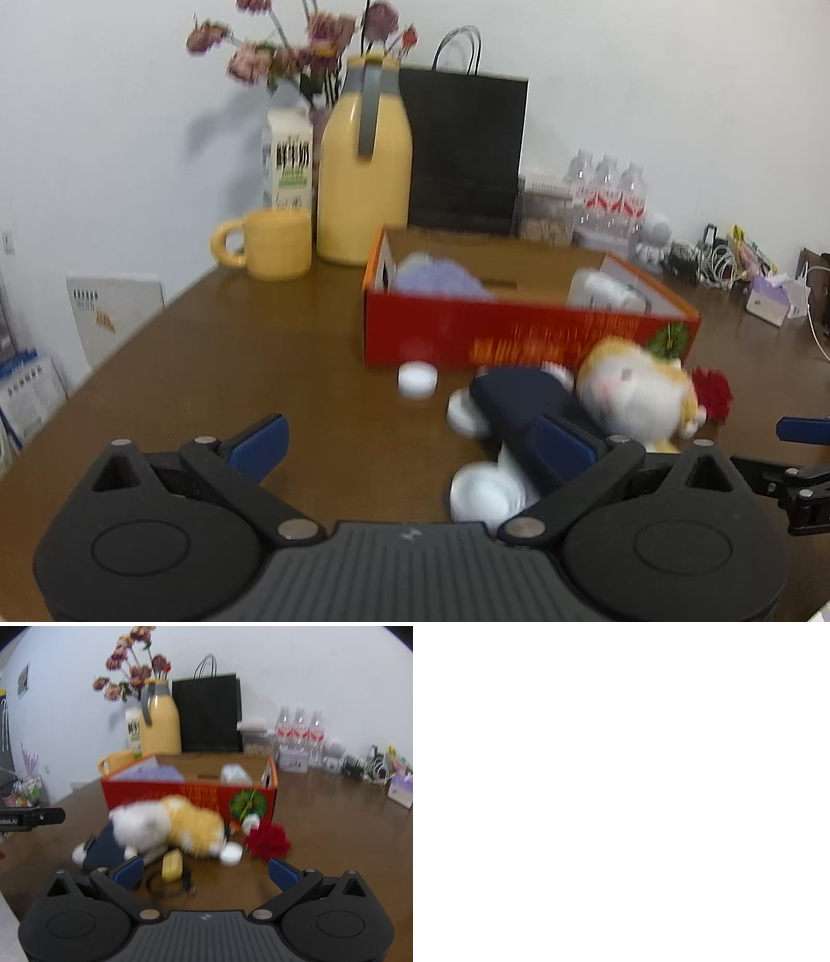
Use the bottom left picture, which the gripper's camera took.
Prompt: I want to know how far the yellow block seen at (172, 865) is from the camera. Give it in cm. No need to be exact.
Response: 21 centimeters

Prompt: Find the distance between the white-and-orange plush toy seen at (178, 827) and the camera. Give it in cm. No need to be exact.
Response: 22 centimeters

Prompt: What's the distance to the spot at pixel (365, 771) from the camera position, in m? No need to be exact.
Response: 0.53 meters

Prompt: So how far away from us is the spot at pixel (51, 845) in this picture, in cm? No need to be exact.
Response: 26 centimeters

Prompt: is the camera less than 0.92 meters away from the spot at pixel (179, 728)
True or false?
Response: true

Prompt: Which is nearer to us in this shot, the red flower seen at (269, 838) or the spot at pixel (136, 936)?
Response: the spot at pixel (136, 936)

